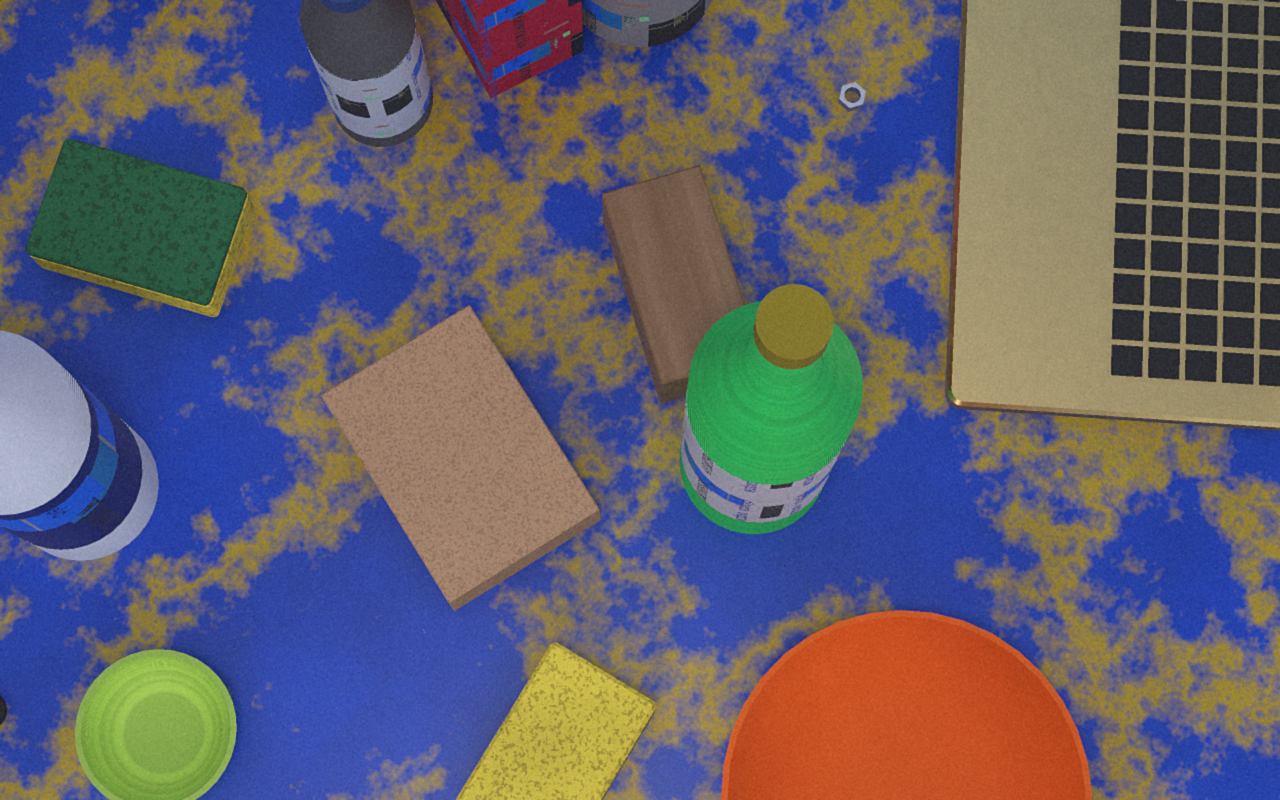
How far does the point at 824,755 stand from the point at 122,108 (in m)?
0.499

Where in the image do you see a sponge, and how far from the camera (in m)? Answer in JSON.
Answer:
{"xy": [140, 227], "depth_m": 1.165}

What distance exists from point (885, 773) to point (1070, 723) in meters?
0.097

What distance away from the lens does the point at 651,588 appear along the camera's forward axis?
3.805ft

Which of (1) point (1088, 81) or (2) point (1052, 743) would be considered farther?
(1) point (1088, 81)

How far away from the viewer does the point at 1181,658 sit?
3.785 feet

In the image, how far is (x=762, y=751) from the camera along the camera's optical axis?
112.2cm

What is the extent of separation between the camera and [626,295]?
118.9 centimetres

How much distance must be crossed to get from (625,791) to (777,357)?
1.118 feet

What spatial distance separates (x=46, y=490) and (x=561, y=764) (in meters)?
0.284

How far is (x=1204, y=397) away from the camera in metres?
1.169

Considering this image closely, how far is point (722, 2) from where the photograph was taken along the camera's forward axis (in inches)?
48.20

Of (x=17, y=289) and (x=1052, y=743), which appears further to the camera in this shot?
(x=17, y=289)

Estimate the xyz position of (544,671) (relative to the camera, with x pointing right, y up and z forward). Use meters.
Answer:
(-0.047, -0.133, 1.122)

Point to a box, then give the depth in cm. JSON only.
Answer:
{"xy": [462, 457], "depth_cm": 113.6}

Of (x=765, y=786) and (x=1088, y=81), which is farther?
(x=1088, y=81)

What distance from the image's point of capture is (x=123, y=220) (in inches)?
45.89

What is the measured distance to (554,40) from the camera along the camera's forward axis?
3.873 ft

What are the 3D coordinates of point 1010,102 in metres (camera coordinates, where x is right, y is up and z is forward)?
(0.195, 0.156, 1.201)
